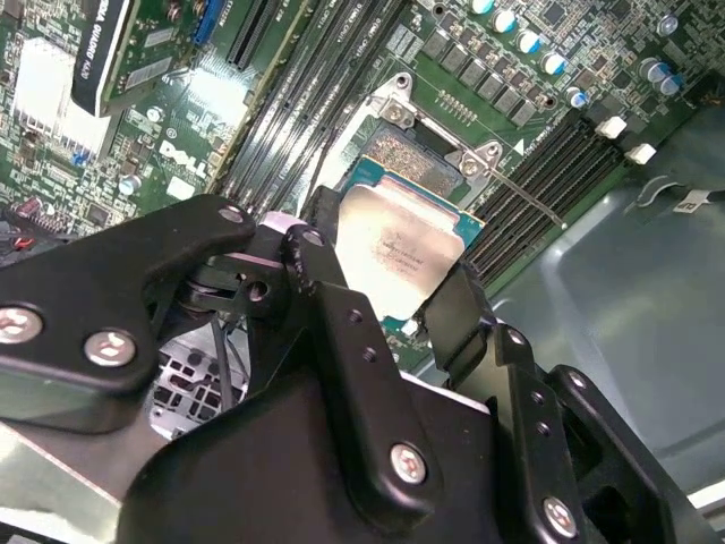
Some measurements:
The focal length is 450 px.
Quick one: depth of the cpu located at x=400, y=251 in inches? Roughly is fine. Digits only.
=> 6
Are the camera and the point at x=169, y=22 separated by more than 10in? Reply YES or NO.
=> NO.
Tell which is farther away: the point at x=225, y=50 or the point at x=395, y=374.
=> point at x=225, y=50
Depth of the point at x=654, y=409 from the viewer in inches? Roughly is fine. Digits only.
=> 6
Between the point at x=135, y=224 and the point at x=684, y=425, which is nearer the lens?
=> point at x=135, y=224
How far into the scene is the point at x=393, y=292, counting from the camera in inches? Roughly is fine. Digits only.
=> 6
